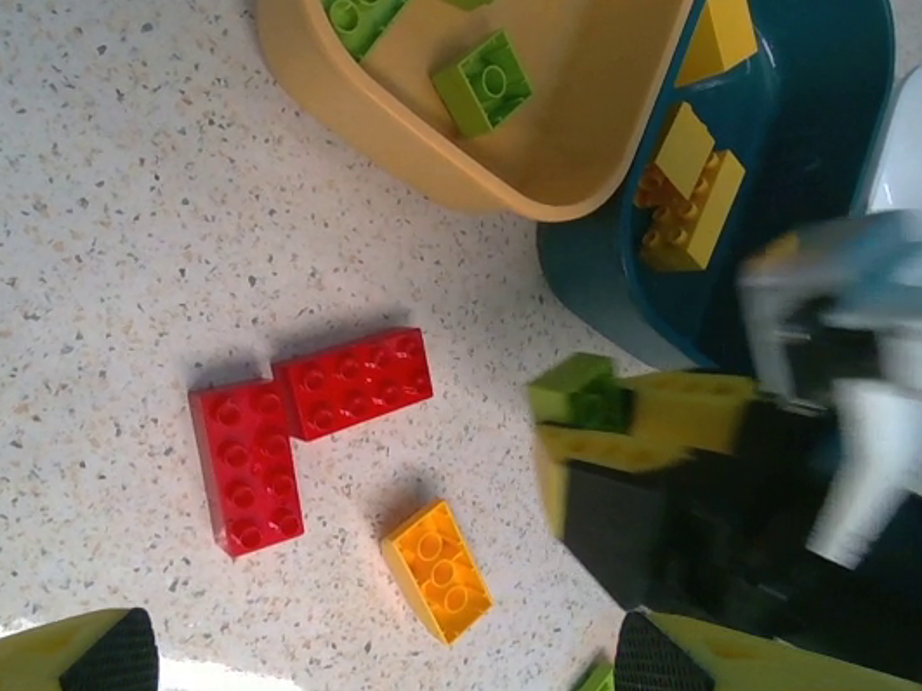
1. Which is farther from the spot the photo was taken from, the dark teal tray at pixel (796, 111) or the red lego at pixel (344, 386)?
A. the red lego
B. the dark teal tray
B. the dark teal tray
